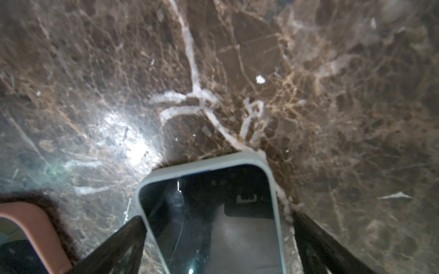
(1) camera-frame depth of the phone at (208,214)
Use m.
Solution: ~0.088 m
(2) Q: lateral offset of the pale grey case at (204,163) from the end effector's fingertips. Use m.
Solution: Left 0.007 m
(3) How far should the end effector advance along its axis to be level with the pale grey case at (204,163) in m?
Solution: ~0.006 m
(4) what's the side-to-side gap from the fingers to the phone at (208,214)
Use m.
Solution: Left 0.005 m
